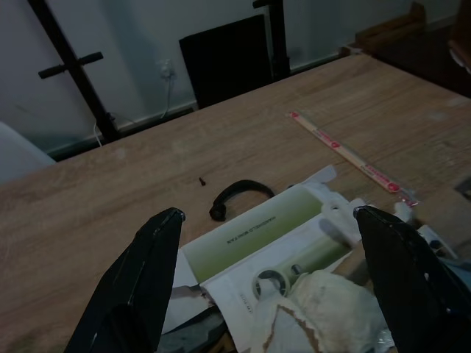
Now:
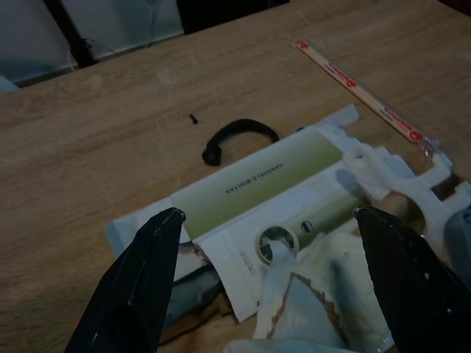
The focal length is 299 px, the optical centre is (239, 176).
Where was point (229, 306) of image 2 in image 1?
[233, 344]
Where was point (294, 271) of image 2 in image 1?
[280, 303]
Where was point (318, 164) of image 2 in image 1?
[304, 215]
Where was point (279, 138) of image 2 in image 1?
[274, 195]
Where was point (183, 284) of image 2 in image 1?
[193, 324]
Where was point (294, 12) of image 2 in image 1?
[287, 87]
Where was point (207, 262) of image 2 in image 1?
[212, 304]
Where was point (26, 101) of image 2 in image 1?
[62, 173]
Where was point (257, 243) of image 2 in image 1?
[254, 285]
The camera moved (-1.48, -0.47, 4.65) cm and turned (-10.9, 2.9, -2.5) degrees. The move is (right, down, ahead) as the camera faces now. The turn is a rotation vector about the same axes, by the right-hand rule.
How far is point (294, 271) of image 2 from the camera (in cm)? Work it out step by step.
Match in image 1: (280, 303)
Lens distortion: small
With the camera's turn undone = (280, 303) rotated by (10.9, -2.9, 2.5) degrees = (259, 241)
Shift in x = 259 - 294 = -35 px
Pixels from centre = 259 - 239 = 20 px
Depth = (focal length · move right - pixels from centre · move ahead) / shift = (299 · (-1.48) - 20 · 4.65) / (-35) = (-442.52 - 93) / (-35) = -535.52 / (-35) = 15.3 cm
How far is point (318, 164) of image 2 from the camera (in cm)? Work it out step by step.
Match in image 1: (304, 215)
Lens distortion: small
With the camera's turn undone = (304, 215) rotated by (10.9, -2.9, 2.5) degrees = (287, 160)
Shift in x = 287 - 318 = -31 px
Pixels from centre = 287 - 239 = 48 px
Depth = (focal length · move right - pixels from centre · move ahead) / shift = (299 · (-1.48) - 48 · 4.65) / (-31) = (-442.52 - 223.2) / (-31) = -665.72 / (-31) = 21.5 cm
